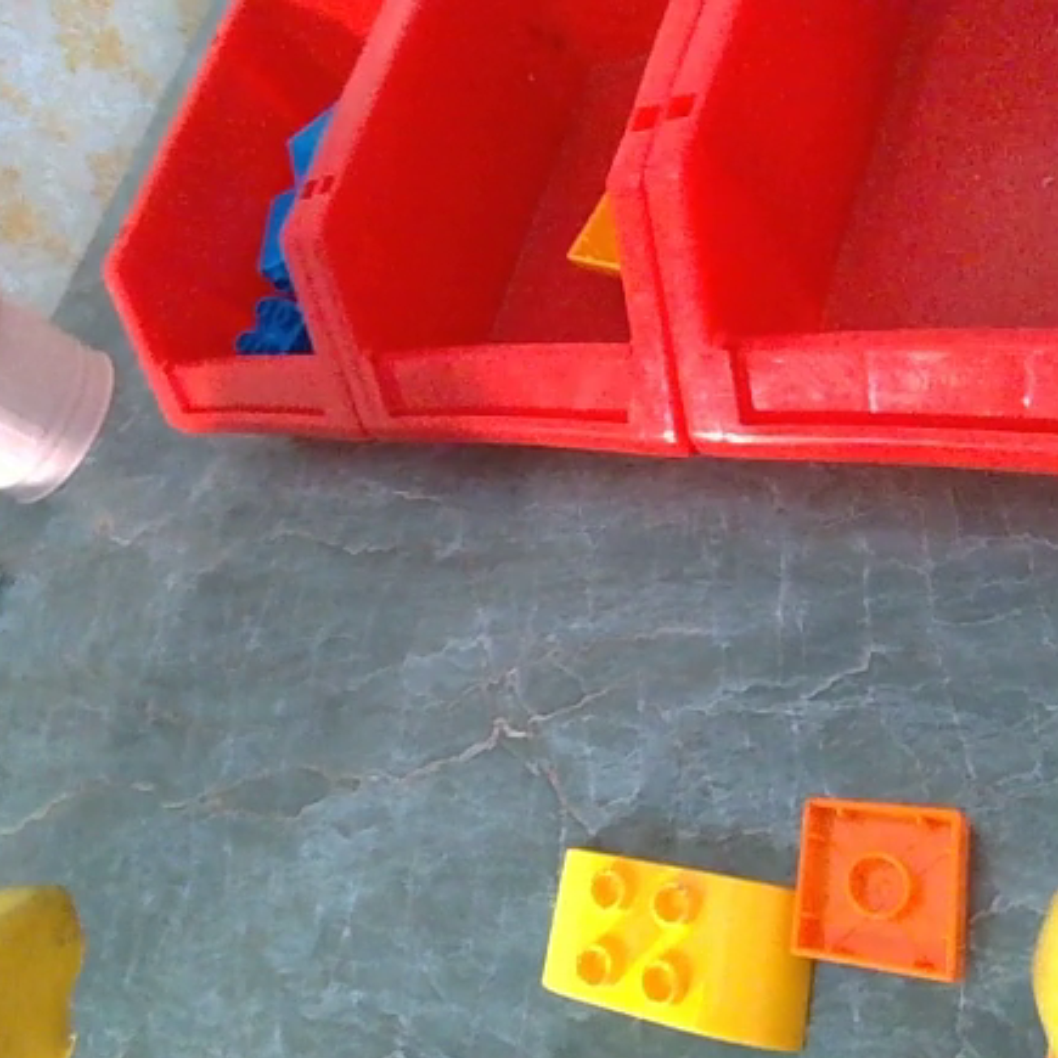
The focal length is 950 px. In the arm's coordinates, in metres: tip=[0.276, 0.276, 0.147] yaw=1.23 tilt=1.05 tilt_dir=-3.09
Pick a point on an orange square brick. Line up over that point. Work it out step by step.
Orange square brick: pixel (884, 864)
Going straight down, the gripper lands at: (926, 997)
Gap right in the image ≈ -0.001 m
Gap up in the image ≈ 0.025 m
Image right, in the arm's axes = (cos(yaw), sin(yaw)) = (cos(1.23), sin(1.23)) = (0.334, 0.942)
Image up, in the arm's axes = (-sin(yaw), cos(yaw)) = (-0.942, 0.334)
Move = gap right · image right + gap up · image up = -0.001 · (0.334, 0.942) + 0.025 · (-0.942, 0.334) = (-0.024, 0.007) m
Goal = tip + move = (0.276, 0.276) + (-0.024, 0.007) = (0.252, 0.283) m
Distance to move = √((-0.024)² + 0.007²) = 0.025 m
Lined up already (within 0.02 m)? 0.025 ≥ 0.02, so no
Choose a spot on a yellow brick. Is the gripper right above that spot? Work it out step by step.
Yellow brick: pixel (674, 947)
Going straight down, the gripper lands at: (926, 997)
Gap right in the image ≈ -0.045 m
Gap up in the image ≈ 0.011 m
Image right, in the arm's axes = (cos(yaw), sin(yaw)) = (cos(1.23), sin(1.23)) = (0.334, 0.942)
Image up, in the arm's axes = (-sin(yaw), cos(yaw)) = (-0.942, 0.334)
Move = gap right · image right + gap up · image up = -0.045 · (0.334, 0.942) + 0.011 · (-0.942, 0.334) = (-0.025, -0.039) m
Goal = tip + move = (0.276, 0.276) + (-0.025, -0.039) = (0.251, 0.237) m
Distance to move = √((-0.025)² + (-0.039)²) = 0.046 m
Lined up (within 0.02 m)? 0.046 ≥ 0.02, so no
